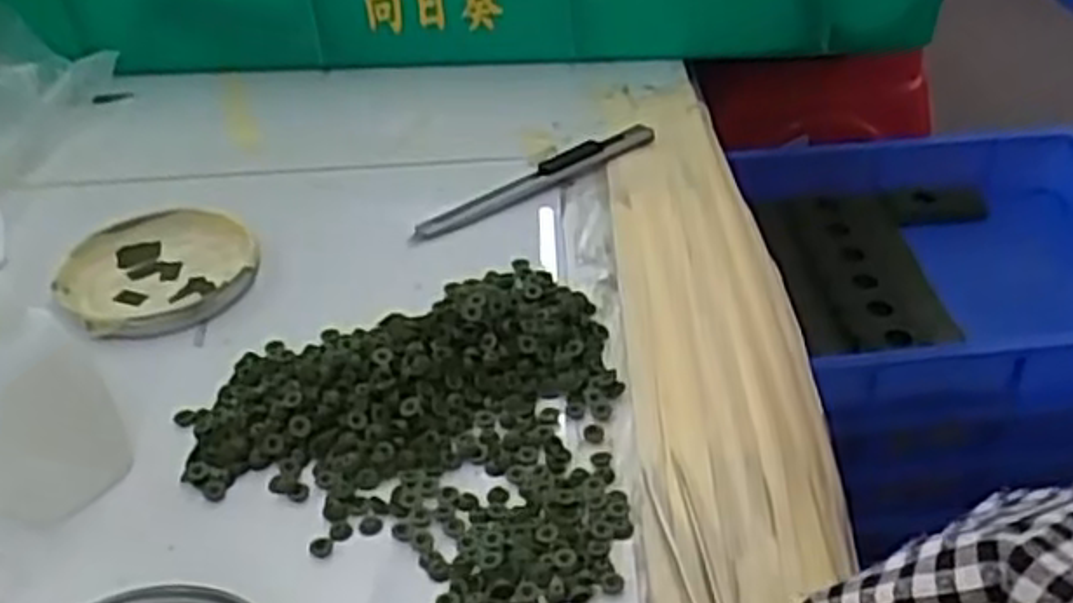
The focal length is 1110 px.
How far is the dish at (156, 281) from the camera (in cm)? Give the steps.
Edge pixels: (52, 299), (259, 247)
Real span across the view ≈ 8.8 cm
Apparent span = √((259 − 52)² + (299 − 247)²) = 213 px
Depth = focal length × real span / apparent span = 1110 × 8.8 / 213 = 45.9 cm
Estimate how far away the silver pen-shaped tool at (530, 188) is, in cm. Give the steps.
Edge pixels: (410, 238), (652, 128)
Real span across the view ≈ 12.1 cm
Apparent span = √((652 − 410)² + (238 − 128)²) = 266 px
Depth = focal length × real span / apparent span = 1110 × 12.1 / 266 = 50.5 cm
